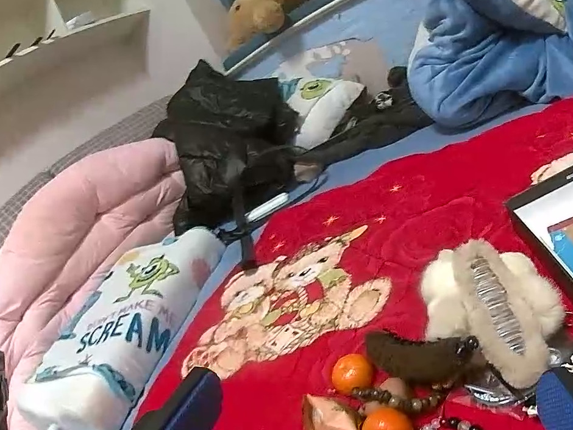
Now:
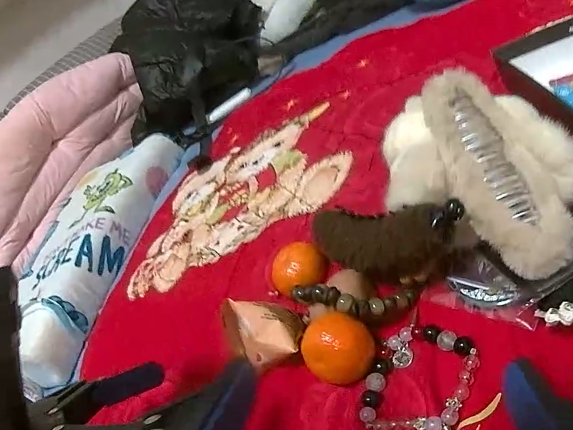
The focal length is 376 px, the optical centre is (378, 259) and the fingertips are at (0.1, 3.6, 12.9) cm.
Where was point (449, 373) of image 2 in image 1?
out of view
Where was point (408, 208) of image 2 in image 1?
[441, 340]
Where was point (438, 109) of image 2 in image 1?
[464, 270]
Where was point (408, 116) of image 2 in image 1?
[440, 265]
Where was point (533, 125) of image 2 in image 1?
[528, 280]
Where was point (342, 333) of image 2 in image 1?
[392, 421]
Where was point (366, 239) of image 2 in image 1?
[409, 358]
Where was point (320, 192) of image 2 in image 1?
[365, 311]
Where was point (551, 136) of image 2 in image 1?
[540, 289]
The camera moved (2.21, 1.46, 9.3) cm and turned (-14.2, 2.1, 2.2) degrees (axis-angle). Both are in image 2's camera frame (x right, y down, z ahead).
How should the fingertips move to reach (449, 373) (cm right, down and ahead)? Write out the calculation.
Match in image 1: out of view, so can't triangulate
Estimated depth ≈ 17.3 cm
Right of the camera ≈ 3.4 cm
Down from the camera ≈ 5.4 cm
Offset = (right, down, depth) - fingertips = (3.4, 5.4, 17.3) - (0.1, 3.6, 12.9) = (3.3, 1.8, 4.4) cm
Between the fingers? no
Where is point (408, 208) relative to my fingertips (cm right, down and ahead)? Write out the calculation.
Match in image 1: (441, 340)
Lens distortion: too large to triangulate
Estimated depth ≈ 18.1 cm
Right of the camera = (x - centre x) × depth / focal length = (408 - 378) × 18.1 / 376 = 1.4 cm
Down from the camera = (y - centre y) × depth / focal length = (208 - 259) × 18.1 / 376 = -2.5 cm
Offset = (right, down, depth) - fingertips = (1.4, -2.5, 18.1) - (0.1, 3.6, 12.9) = (1.3, -6.1, 5.2) cm
Between the fingers? no
